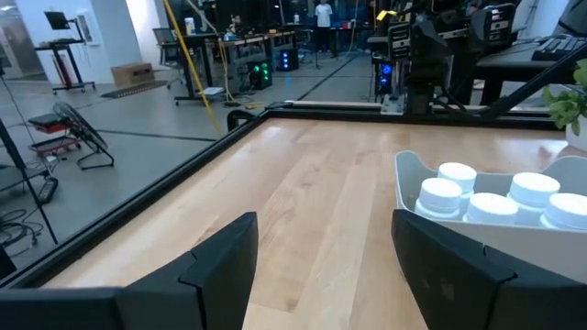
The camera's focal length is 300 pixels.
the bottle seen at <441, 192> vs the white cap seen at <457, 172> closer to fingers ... the bottle
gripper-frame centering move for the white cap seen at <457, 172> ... right 155 mm / down 53 mm
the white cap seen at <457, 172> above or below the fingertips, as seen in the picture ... above
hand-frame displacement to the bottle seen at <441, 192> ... right 126 mm / down 61 mm / forward 157 mm
